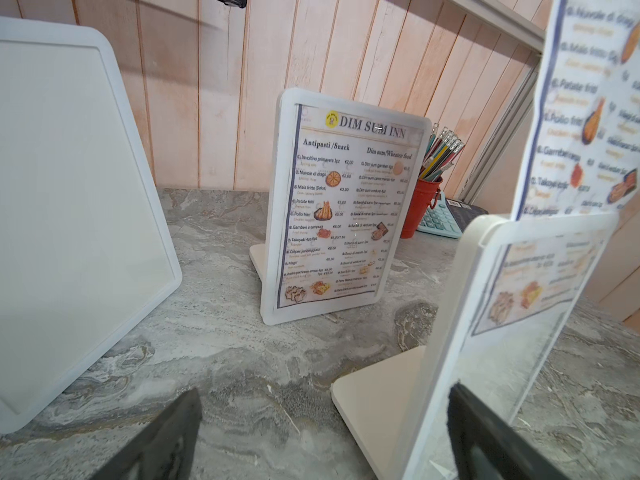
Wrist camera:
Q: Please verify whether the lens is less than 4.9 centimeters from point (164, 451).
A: No.
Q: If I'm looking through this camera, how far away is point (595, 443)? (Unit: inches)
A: About 11.1 inches.
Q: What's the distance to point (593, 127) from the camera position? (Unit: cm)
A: About 11.9 centimeters.
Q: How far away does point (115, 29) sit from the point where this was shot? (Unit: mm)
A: About 350 millimeters.
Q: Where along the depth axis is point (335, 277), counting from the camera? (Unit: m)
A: About 0.314 meters.
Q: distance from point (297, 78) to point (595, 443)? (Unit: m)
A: About 0.619 meters.
